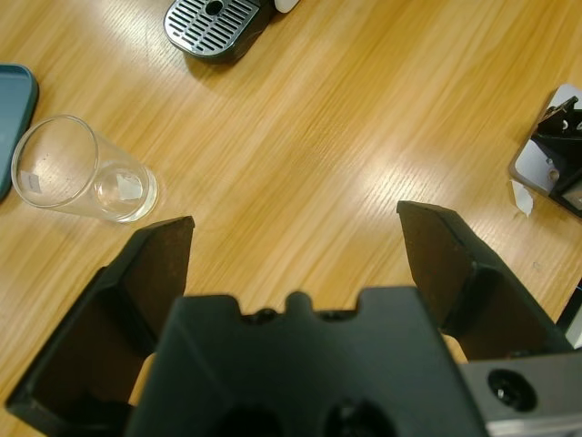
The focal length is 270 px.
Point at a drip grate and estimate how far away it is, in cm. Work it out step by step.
Position in the image: (211, 22)
Opposite edges: (165, 28), (245, 28)
Size in pixels = 245 - 165 = 80 px
Actual size: about 8.2 cm
Depth = focal length * actual size / size in pixels = 270 * 8.2 / 80 = 27.7 cm
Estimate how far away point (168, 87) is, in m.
0.288
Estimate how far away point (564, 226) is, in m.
0.247
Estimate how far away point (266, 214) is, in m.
0.266
